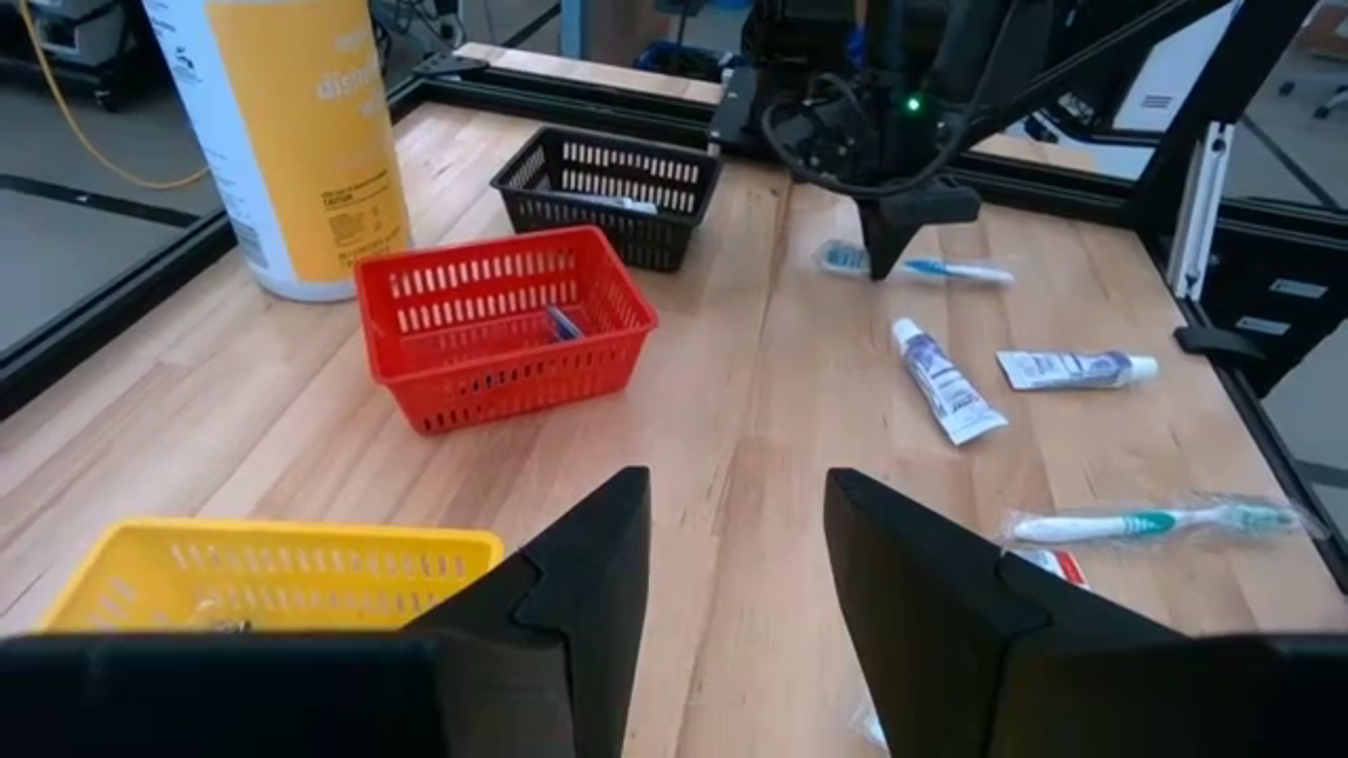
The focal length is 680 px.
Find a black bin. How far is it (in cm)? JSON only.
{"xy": [569, 165], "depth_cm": 57.9}
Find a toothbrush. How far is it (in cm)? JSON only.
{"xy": [1247, 519], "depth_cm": 38.1}
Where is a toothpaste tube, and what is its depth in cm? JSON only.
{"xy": [965, 417], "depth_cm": 41.7}
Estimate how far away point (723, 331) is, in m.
0.478
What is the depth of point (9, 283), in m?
1.817
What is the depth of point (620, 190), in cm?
58.2
